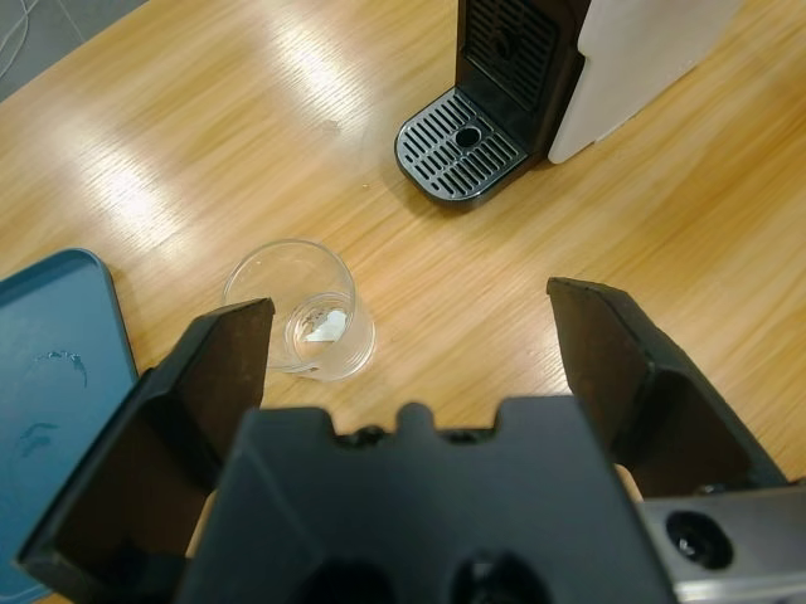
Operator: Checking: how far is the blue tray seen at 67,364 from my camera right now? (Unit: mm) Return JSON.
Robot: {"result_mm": 279}
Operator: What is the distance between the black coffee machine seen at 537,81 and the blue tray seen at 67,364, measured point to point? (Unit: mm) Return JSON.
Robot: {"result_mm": 381}
